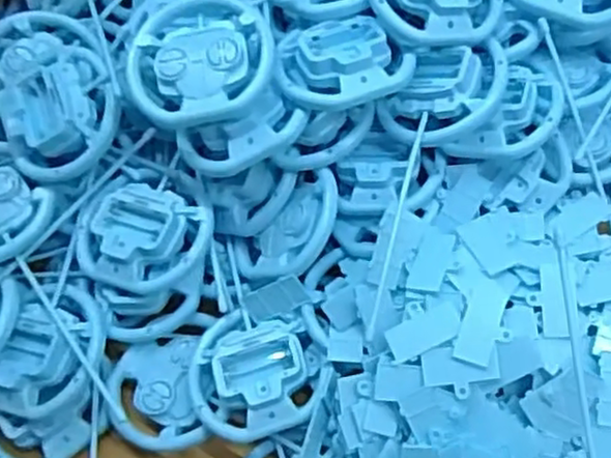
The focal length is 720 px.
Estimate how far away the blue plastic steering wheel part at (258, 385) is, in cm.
52.1
